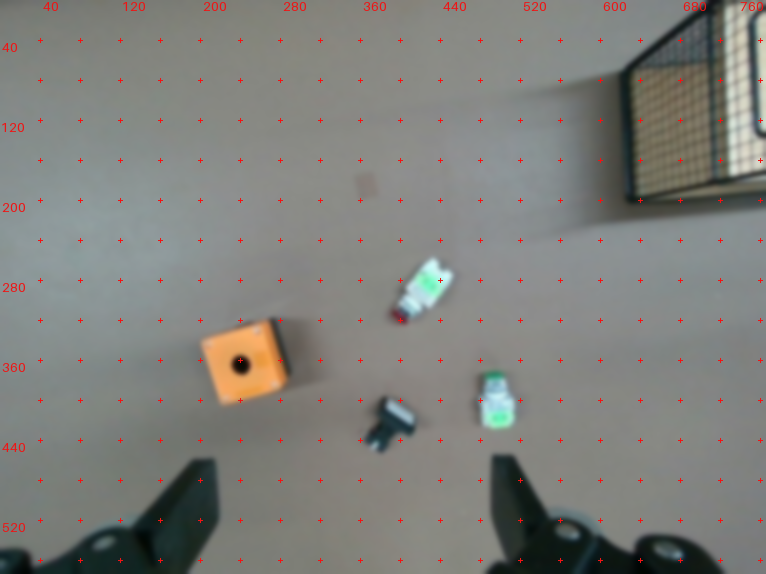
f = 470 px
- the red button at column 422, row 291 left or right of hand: right
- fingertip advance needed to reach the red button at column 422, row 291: 15.1 inches
